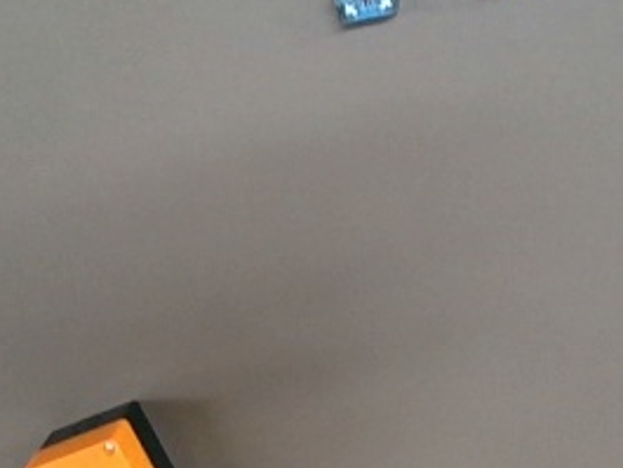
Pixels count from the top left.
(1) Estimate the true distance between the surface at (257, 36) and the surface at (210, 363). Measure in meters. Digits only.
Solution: 0.221
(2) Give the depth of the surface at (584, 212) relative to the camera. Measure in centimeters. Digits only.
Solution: 59.4
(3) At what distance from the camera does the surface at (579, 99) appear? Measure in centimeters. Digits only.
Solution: 57.7
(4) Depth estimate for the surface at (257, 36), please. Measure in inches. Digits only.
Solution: 23.0
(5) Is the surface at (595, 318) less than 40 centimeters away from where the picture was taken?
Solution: no
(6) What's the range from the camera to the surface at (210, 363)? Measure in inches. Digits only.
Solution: 25.1
